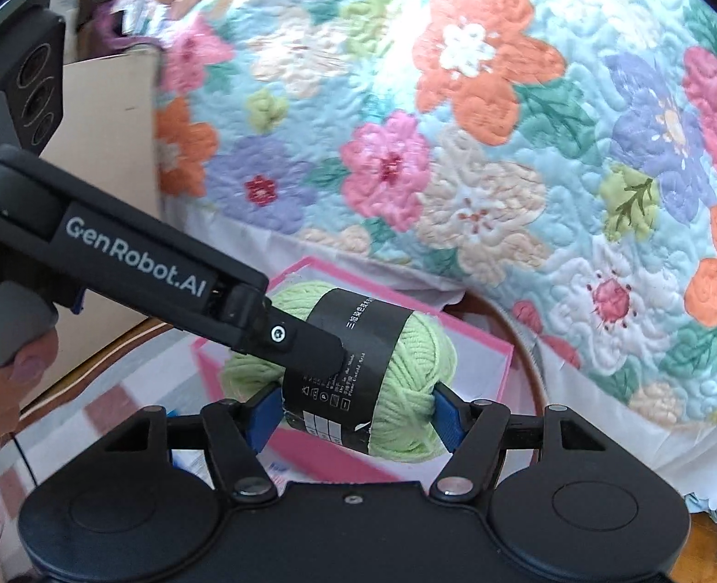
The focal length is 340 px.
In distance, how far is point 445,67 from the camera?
0.279 m

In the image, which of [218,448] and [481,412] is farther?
[481,412]

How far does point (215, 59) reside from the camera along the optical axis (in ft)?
1.185

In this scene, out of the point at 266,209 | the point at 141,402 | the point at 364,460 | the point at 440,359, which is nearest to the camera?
the point at 440,359

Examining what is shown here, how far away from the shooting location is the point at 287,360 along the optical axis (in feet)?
0.335

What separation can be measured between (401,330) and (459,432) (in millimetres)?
47

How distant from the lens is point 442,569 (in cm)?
3.6

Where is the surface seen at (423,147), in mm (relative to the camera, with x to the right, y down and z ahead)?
(70, -156, 343)

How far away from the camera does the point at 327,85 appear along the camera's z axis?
15.87 inches

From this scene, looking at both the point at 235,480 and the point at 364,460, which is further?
the point at 364,460

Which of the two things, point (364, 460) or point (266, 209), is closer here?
point (364, 460)

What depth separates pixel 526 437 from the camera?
0.082 meters

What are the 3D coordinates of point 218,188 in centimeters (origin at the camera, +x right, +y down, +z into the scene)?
(-20.2, -15.2, 45.3)

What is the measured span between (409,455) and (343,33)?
1.602ft

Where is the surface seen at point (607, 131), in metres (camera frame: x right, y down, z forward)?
(0.203, -0.134, 0.203)

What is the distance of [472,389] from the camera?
38.5 centimetres

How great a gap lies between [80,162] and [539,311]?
0.535 m

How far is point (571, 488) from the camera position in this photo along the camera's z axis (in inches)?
1.88

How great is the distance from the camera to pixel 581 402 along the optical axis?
0.303 m

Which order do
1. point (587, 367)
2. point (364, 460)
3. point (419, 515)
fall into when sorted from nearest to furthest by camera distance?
point (419, 515) → point (364, 460) → point (587, 367)

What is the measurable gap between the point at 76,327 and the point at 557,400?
607 mm

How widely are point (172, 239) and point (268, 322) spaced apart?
3.8 centimetres

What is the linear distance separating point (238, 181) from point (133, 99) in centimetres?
19.6
